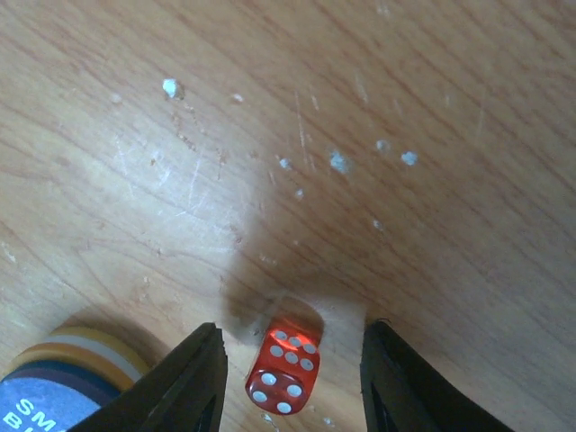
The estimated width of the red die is 1.6 cm.
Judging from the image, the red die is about 2.3 cm long.
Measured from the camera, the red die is 8.9 cm away.
